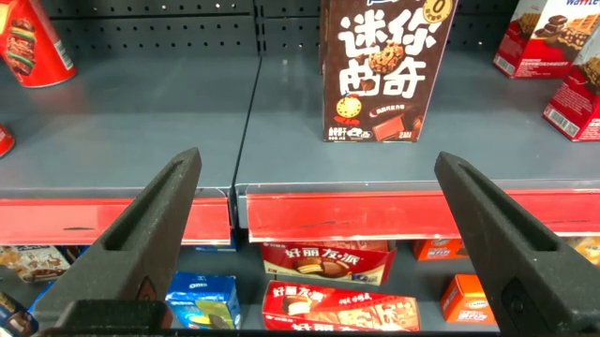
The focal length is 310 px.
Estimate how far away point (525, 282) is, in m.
0.074
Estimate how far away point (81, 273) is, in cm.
6.8
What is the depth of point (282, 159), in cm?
27.7
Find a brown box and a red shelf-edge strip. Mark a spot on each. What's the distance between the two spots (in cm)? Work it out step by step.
Brown box: at (384, 69), depth: about 25.0 cm
Red shelf-edge strip: at (376, 211), depth: about 25.1 cm
Gap across the image: about 11.6 cm
Depth gap = 25.1 - 25.0 = 0.1 cm
Straight-line distance = sqrt(gap across the image^2 + depth gap^2) = sqrt(11.6^2 + 0.1^2) = 11.6 cm
